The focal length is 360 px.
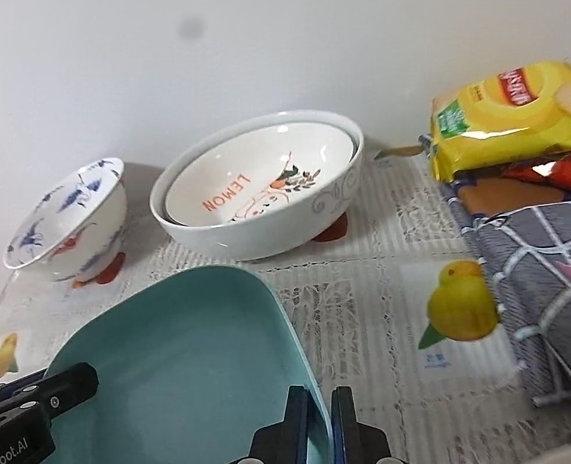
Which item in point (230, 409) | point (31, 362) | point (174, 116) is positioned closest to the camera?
point (230, 409)

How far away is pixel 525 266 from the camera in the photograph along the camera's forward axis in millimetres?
177

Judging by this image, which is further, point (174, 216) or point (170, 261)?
point (170, 261)

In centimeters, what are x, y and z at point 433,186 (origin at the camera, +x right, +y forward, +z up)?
(14.4, 33.4, 4.9)

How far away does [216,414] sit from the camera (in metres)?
0.136

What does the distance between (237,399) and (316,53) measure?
13.66 inches

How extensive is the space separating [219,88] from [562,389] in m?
0.415

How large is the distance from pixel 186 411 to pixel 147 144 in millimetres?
367

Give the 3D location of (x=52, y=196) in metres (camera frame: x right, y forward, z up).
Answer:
(-0.316, 0.415, 0.065)

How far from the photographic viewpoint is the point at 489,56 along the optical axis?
1.084 feet

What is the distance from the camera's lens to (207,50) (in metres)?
0.357

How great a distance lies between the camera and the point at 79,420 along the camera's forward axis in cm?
14.4

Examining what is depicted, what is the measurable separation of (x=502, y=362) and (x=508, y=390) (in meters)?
0.020

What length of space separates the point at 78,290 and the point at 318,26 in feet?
1.275

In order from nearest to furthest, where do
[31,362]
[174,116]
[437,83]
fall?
1. [31,362]
2. [437,83]
3. [174,116]

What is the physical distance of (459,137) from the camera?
0.932ft

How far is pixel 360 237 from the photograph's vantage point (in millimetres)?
303

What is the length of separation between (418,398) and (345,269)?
0.116 metres

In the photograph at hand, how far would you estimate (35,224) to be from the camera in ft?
1.291

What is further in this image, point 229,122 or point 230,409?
point 229,122

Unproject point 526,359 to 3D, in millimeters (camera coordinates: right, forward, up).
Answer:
(139, 163, -67)

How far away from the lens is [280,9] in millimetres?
327

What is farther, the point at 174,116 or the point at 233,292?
the point at 174,116
